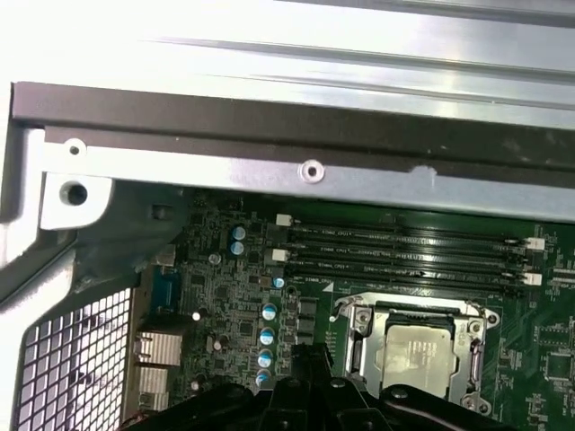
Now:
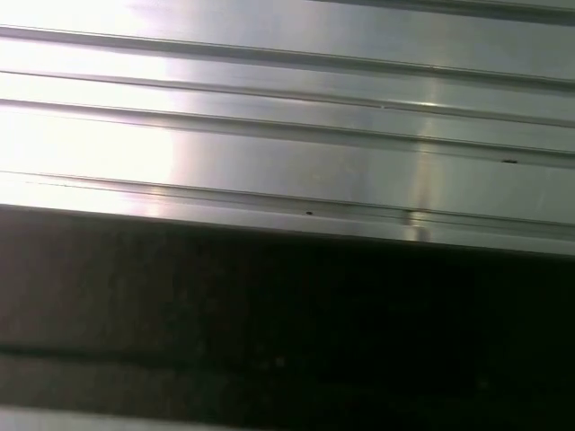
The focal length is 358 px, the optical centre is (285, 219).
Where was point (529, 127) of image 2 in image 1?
out of view
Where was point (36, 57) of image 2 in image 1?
[218, 61]
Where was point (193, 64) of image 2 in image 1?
[345, 67]
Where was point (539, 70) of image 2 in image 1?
out of view
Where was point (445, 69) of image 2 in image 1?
[546, 71]
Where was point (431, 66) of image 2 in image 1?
[535, 69]
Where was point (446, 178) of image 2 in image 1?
hidden
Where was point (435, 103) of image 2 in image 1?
[536, 99]
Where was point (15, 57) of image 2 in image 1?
[202, 61]
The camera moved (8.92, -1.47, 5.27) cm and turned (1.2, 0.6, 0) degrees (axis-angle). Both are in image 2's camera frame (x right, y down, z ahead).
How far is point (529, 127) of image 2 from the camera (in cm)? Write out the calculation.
Same point in image 1: out of view, so can't triangulate
Depth by eye ≈ 19.6 cm
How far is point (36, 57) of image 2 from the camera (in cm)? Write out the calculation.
Same point in image 1: (218, 61)
Lens distortion: small
Without the rotation = (218, 61) rotated by (-1.2, -0.6, 0) degrees = (215, 70)
Shift in x = 215 - 36 = 179 px
Pixels from centre = 215 - 285 = -70 px
Depth = (focal length * move right - pixels from centre * move ahead) / shift = (358 * 8.92 - (-70) * 5.27) / 179 = (3193.36 - (-368.9)) / 179 = 3562.26 / 179 = 19.9 cm
